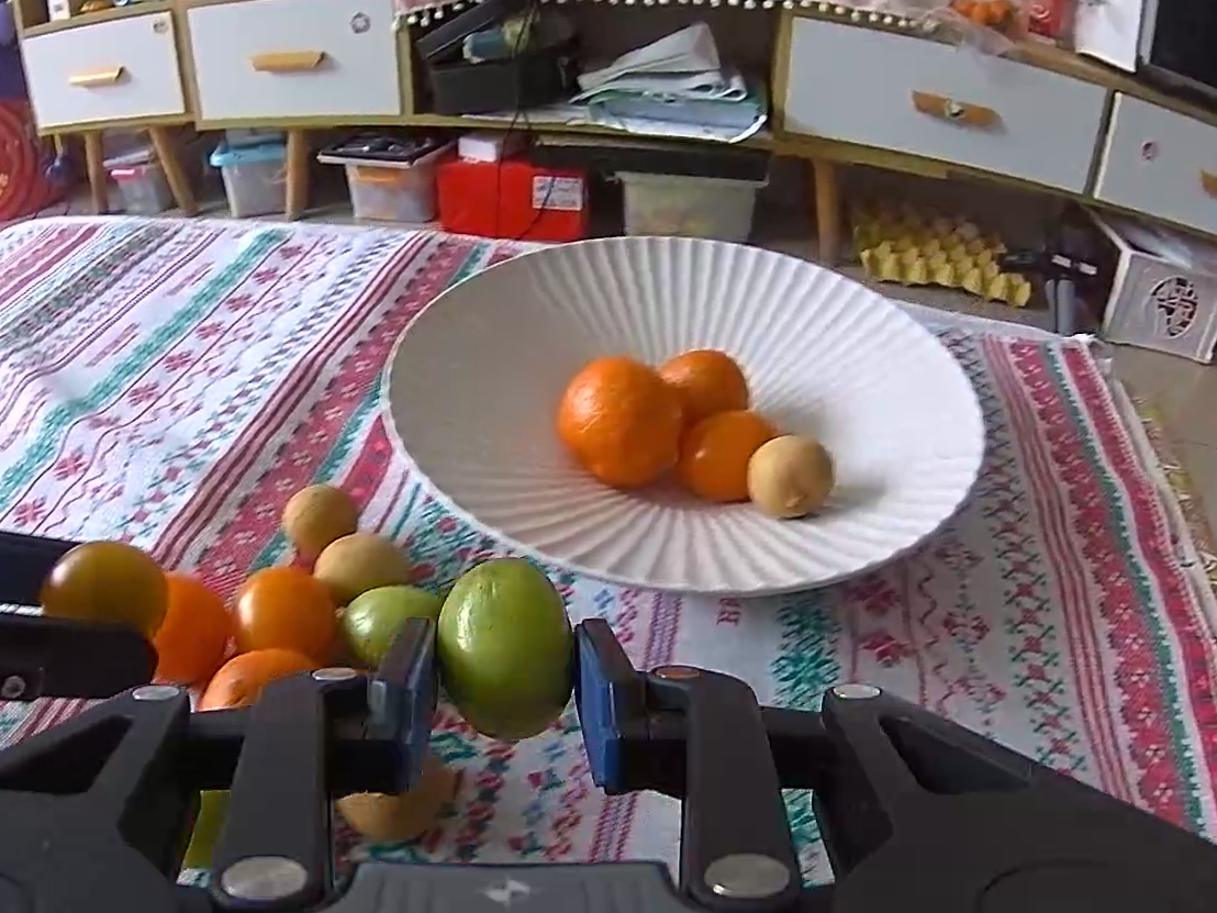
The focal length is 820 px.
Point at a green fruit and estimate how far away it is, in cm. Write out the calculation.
Location: (501, 626)
Opposite edges: (505, 559), (505, 739)
Apparent size = 739 - 559 = 180 px
True size ~ 3.2 cm
Distance from the camera = focal length * true size / apparent size = 820 * 3.2 / 180 = 14.6 cm
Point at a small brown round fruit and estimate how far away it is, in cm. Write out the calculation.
Location: (794, 468)
Opposite edges: (791, 435), (791, 518)
Apparent size = 518 - 435 = 83 px
True size ~ 2.6 cm
Distance from the camera = focal length * true size / apparent size = 820 * 2.6 / 83 = 25.7 cm
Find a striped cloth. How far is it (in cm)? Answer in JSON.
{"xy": [129, 379], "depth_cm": 36.0}
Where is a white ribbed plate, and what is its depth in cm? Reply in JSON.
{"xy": [837, 364], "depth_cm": 31.0}
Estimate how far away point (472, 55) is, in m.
1.035
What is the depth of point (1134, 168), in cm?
86.6
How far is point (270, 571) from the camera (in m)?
0.234
